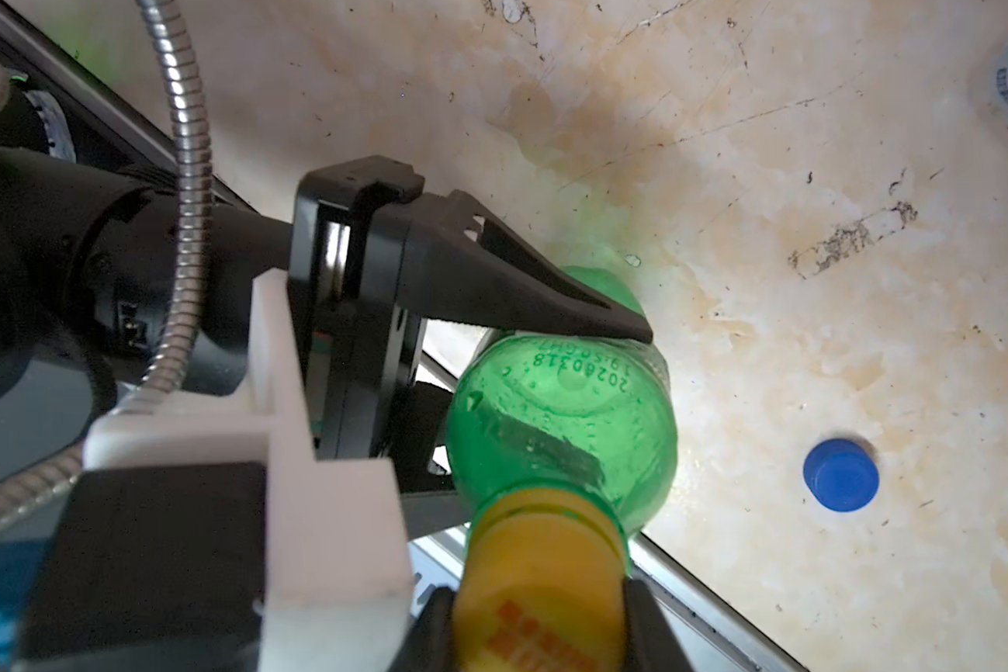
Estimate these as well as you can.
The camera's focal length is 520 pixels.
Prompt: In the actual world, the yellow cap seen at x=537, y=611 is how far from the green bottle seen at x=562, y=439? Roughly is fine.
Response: 5 centimetres

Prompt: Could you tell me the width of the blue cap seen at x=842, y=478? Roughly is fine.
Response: 3 centimetres

